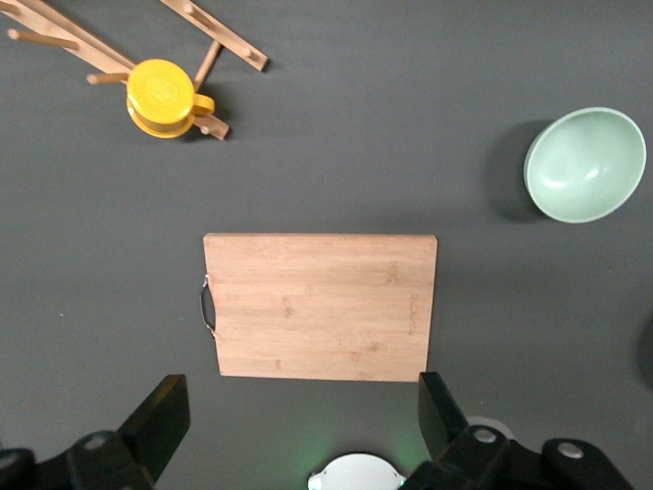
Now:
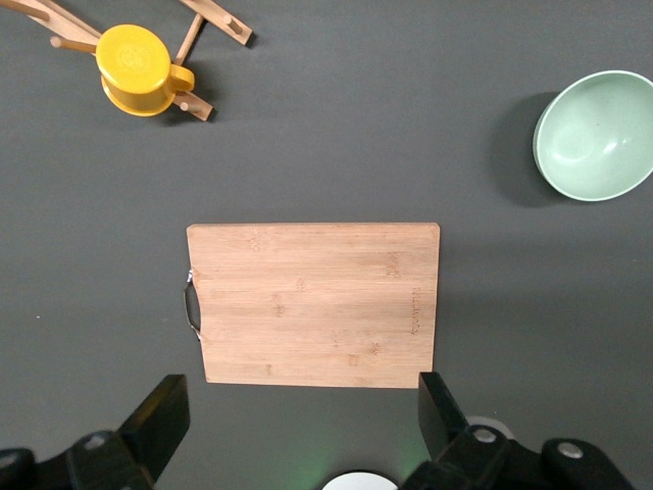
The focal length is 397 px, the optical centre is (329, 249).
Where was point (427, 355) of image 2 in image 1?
[422, 353]
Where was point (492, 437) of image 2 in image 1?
on the gripper
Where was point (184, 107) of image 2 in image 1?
[204, 131]
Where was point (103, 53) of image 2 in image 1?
[134, 86]
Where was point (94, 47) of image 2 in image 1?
[123, 76]
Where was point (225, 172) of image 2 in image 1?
[240, 186]
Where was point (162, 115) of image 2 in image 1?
[182, 135]
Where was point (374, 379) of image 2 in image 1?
[374, 373]
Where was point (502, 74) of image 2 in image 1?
[498, 102]
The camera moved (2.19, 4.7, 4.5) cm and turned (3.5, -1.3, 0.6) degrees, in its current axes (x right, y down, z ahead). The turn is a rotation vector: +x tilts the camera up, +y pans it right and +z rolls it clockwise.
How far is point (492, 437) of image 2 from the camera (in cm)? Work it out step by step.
Same point in image 1: it moves with the camera, so can't triangulate
Depth by eye: about 10.3 cm
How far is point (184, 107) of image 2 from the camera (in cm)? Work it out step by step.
Same point in image 1: (204, 131)
Lens distortion: small
Without the rotation = (204, 131) rotated by (-3.5, 1.3, -0.6) degrees = (215, 159)
Shift in y = 159 - 107 = 52 px
Pixels from centre = 159 - 249 = -90 px
Depth = (focal length * move down - pixels from centre * move ahead) / shift = (397 * 4.7 - (-90) * 4.5) / 52 = (1865.9 - (-405)) / 52 = 2270.9 / 52 = 43.7 cm
